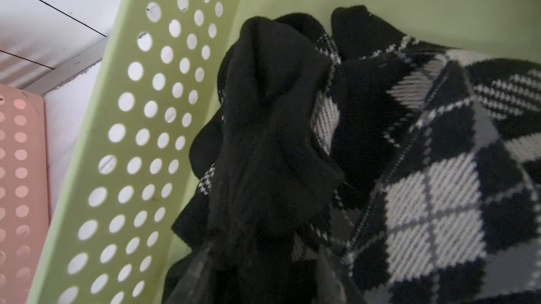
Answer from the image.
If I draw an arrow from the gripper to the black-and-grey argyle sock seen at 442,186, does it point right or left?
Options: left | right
right
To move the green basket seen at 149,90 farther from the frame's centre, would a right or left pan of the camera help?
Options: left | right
right
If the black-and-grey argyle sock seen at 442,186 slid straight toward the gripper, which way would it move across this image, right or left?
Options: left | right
left
